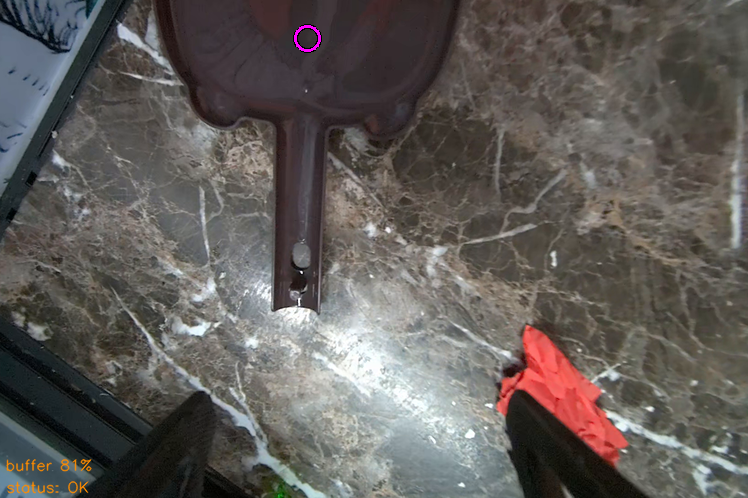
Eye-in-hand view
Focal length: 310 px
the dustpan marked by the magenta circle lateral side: left
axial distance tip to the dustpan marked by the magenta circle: 14.1 cm
